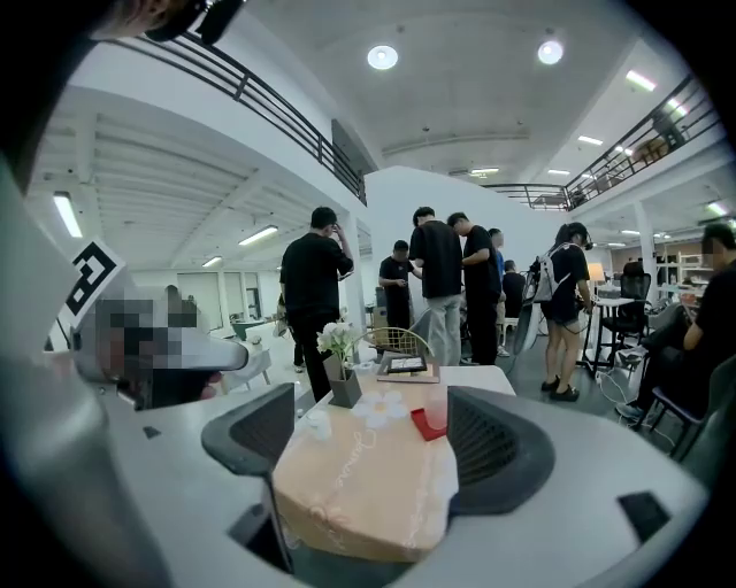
Work out which of the spot at pixel <384, 208> and the spot at pixel <293, 194> is closer to the camera. The spot at pixel <293, 194>.
I'd like the distance from the camera to the spot at pixel <276, 285>. Approx. 512cm.
Guess how far the spot at pixel <229, 278> is from the lens. Approx. 428cm.
Is the spot at pixel <452, 192> in front of the spot at pixel <505, 275>, as seen from the camera? No.
Need depth of the spot at pixel <406, 236> from the camera. Approx. 310cm.
